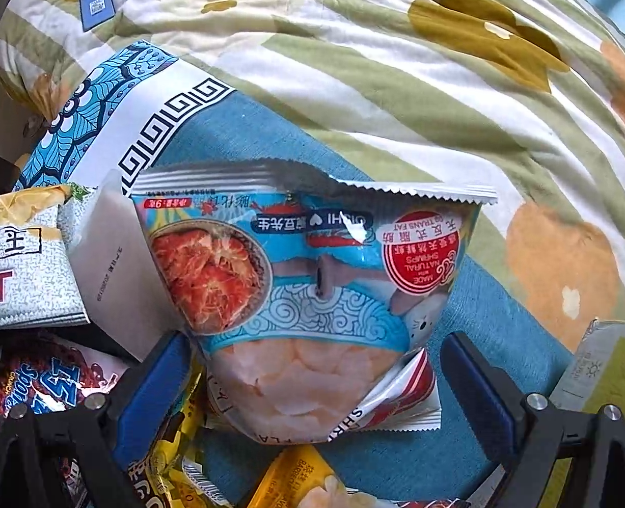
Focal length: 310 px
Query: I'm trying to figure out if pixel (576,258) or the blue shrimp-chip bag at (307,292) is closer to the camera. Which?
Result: The blue shrimp-chip bag at (307,292).
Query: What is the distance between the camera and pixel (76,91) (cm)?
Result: 16.9 cm.
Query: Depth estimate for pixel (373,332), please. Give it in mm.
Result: 79 mm.
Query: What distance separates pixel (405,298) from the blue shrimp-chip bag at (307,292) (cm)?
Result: 2.6 cm.
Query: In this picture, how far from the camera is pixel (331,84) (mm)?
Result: 333 mm.
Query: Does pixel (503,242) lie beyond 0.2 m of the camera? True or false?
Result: True.
